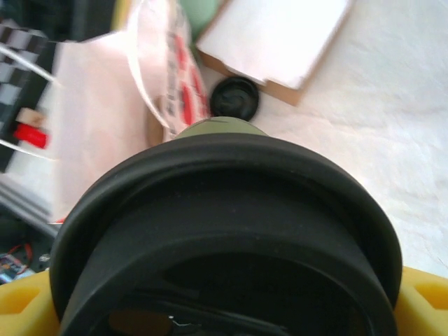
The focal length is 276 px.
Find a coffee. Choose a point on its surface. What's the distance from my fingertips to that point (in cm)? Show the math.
Where the fingertips would meet: at (225, 272), depth ≈ 9.3 cm
Coffee: at (224, 210), depth ≈ 4.9 cm
Forward = object depth - fingertip depth = 4.9 - 9.3 = -4.4 cm
Right of the fingertips ≈ -0.1 cm
Down from the fingertips ≈ -2.8 cm
Straight-line distance = √(forward² + right² + down²) = √((-4.4)² + (-0.1)² + (-2.8)²) = 5.2 cm
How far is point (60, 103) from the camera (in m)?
0.305
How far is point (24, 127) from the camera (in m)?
0.564
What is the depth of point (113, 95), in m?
0.393
